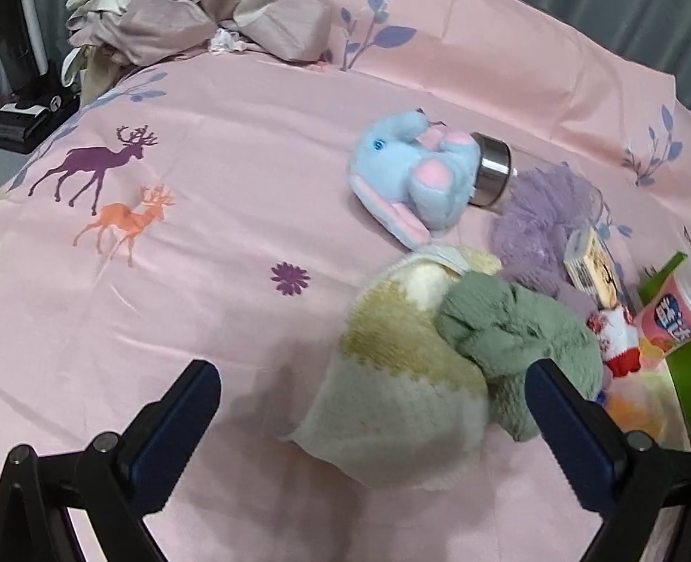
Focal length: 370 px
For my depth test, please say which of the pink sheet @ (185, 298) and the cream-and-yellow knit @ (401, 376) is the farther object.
pink sheet

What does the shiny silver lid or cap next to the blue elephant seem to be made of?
Shiny metal

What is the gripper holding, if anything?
Nothing, its jaws are open.

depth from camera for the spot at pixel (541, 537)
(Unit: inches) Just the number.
5.9

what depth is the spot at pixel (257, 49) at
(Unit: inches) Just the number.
16.2

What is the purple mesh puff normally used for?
It is normally used for lathering soap and scrubbing the body when washing.

